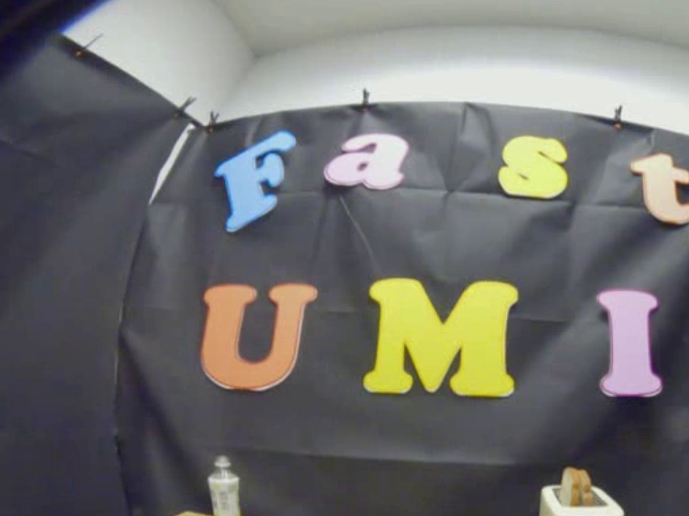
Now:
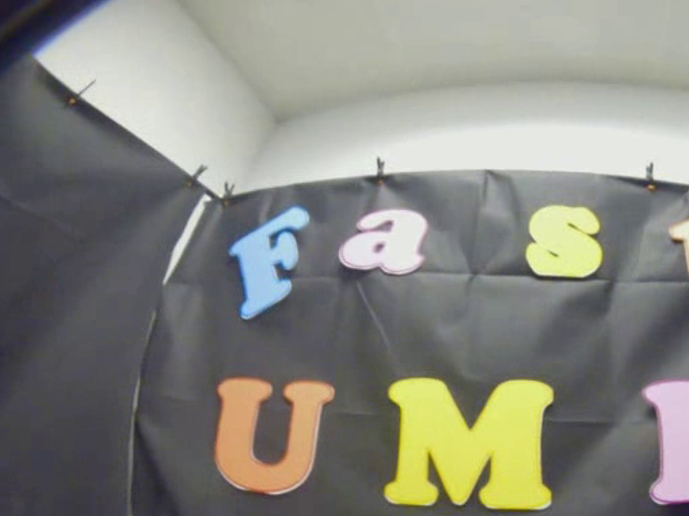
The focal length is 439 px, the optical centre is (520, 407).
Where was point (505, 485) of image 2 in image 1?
[473, 374]
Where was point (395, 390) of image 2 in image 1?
[375, 289]
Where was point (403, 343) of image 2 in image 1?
[383, 248]
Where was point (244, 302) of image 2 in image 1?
[230, 217]
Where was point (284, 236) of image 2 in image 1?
[270, 157]
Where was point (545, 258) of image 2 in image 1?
[516, 180]
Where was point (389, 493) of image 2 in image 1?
[368, 382]
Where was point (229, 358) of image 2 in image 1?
[214, 268]
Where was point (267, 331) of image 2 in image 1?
[252, 241]
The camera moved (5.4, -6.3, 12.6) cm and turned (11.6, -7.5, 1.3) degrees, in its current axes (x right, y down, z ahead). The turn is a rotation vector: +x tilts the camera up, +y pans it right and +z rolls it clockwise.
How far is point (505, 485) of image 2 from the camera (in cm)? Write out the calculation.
Same point in image 1: (473, 374)
Lens distortion: too large to triangulate
Estimated depth ≈ 88.1 cm
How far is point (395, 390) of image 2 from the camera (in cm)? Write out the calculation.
Same point in image 1: (375, 289)
Lens distortion: too large to triangulate
Estimated depth ≈ 92.3 cm
